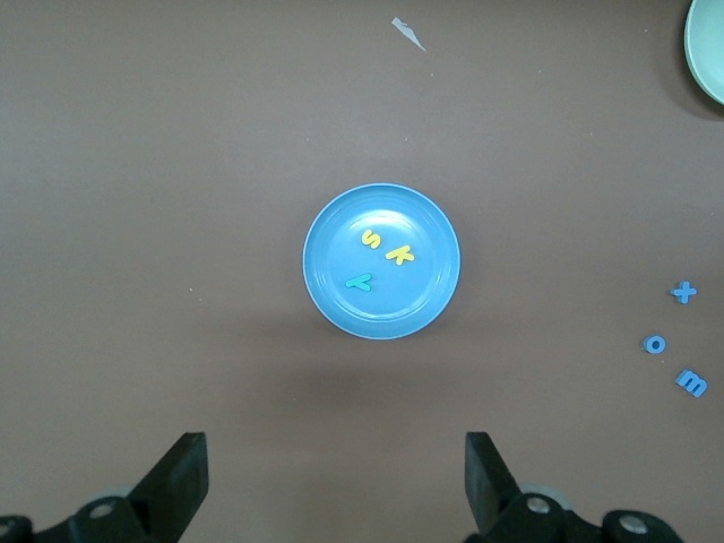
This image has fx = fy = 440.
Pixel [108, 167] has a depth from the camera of 56.2 centimetres.
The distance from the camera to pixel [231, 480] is 61.6 centimetres.
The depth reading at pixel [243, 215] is 57.0 centimetres.
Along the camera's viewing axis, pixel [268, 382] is 59.8 centimetres out.
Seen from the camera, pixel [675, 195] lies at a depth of 56.7 centimetres.
